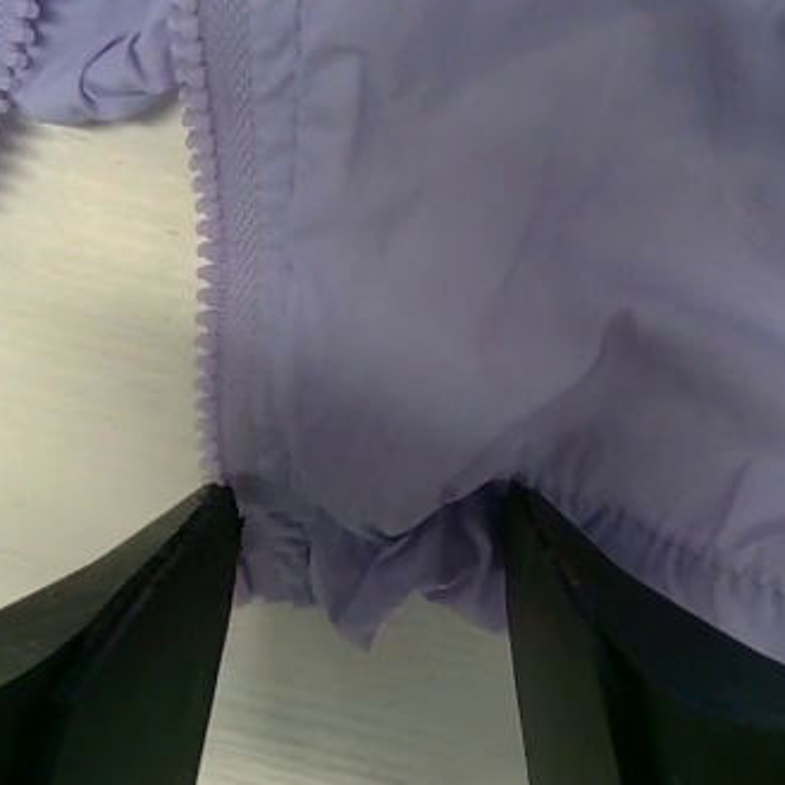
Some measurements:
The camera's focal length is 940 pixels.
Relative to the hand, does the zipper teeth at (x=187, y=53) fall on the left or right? Left
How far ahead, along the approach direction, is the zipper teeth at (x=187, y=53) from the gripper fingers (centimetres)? 2.4 cm
